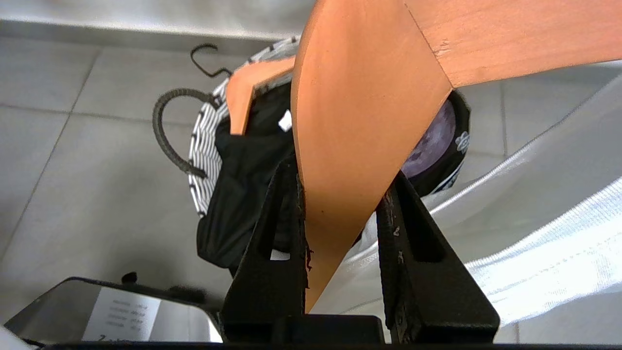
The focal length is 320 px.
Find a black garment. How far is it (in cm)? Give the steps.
Position in the image: (253, 152)
Opposite edges: (231, 267), (264, 94)
Size in the image = sqrt((264 - 231)^2 + (267 - 94)^2) = 176 px
Actual size ≈ 25.5 cm
Distance = focal length * actual size / size in the image = 320 * 25.5 / 176 = 46.4 cm
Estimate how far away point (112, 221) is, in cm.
78.1
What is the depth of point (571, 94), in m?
0.797
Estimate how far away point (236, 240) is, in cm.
40.0
